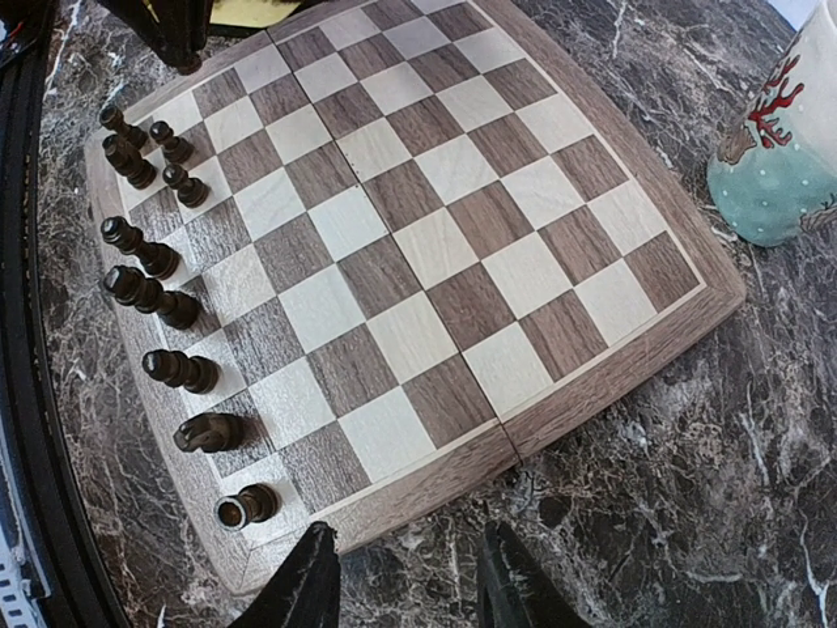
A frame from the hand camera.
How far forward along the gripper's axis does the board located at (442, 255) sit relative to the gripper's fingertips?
about 0.125 m

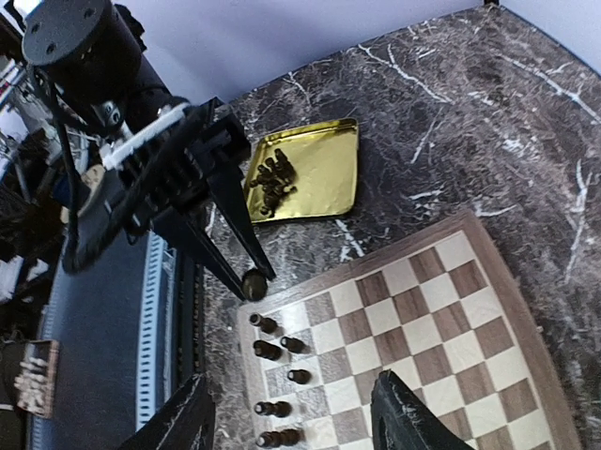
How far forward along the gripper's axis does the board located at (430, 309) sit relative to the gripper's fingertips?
about 0.150 m

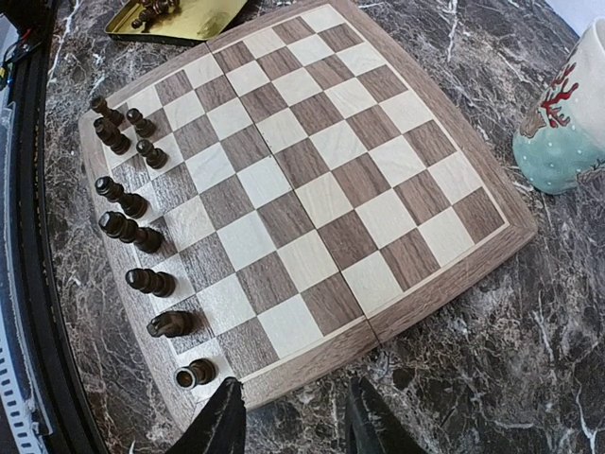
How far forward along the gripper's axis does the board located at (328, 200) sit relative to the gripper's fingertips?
about 0.134 m

